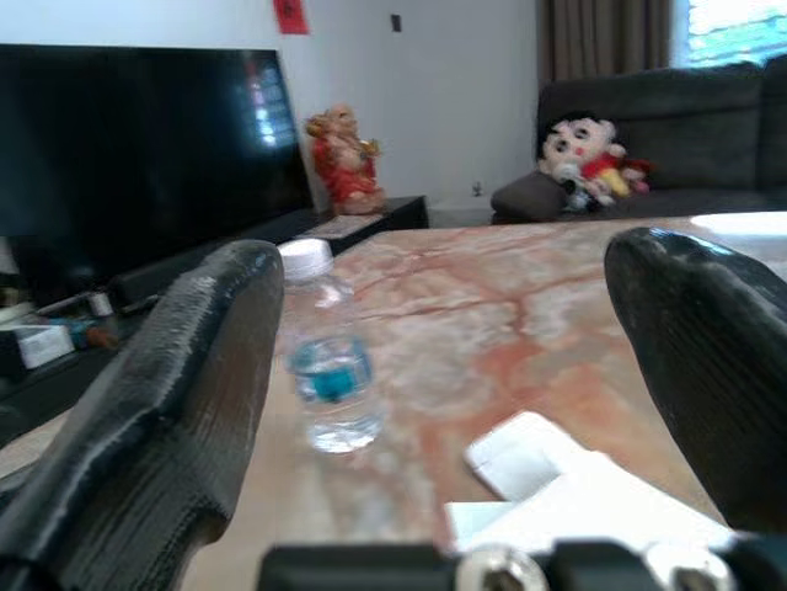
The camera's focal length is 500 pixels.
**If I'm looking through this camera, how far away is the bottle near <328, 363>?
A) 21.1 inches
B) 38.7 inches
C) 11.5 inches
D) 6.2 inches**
C)

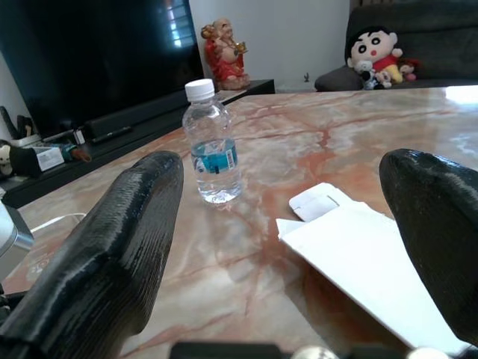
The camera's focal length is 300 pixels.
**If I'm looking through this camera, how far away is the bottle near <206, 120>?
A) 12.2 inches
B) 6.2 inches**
A)

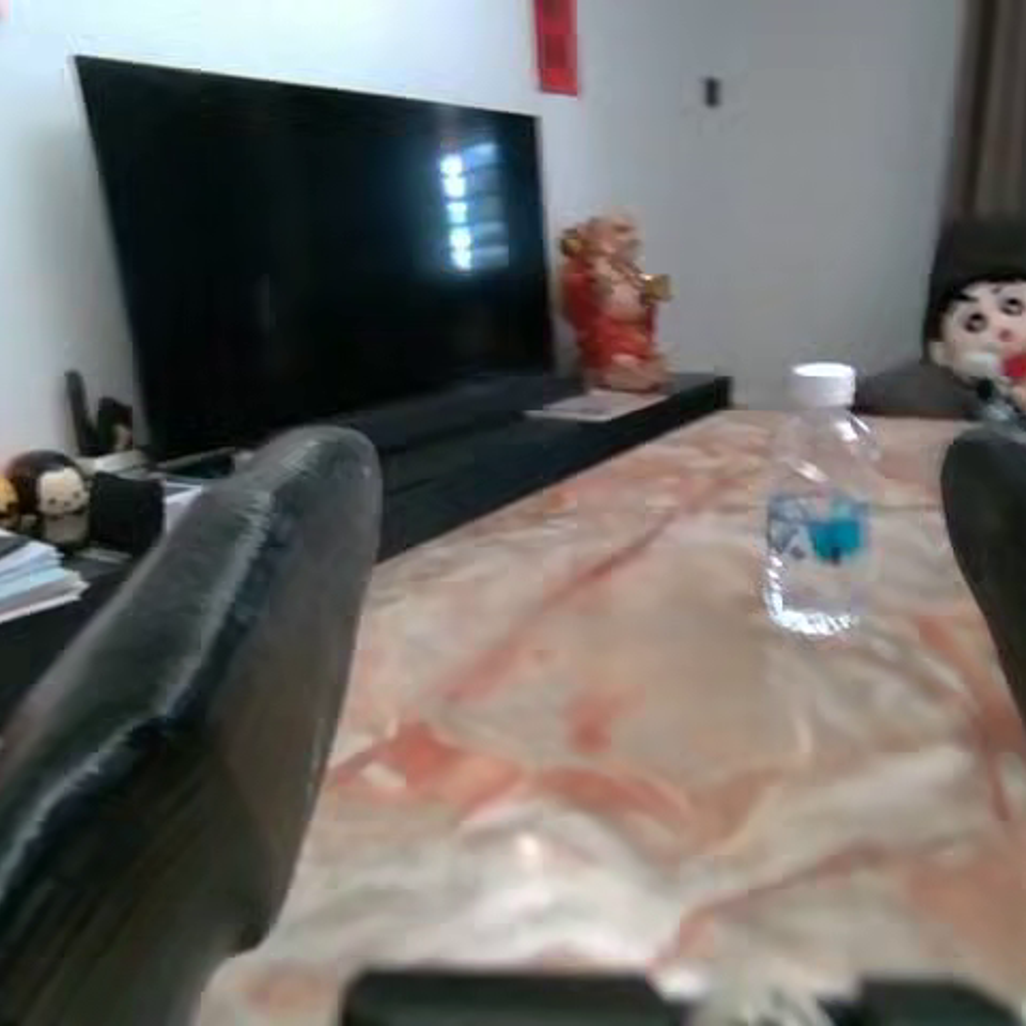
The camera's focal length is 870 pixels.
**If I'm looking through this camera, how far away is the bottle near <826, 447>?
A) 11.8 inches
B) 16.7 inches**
B)

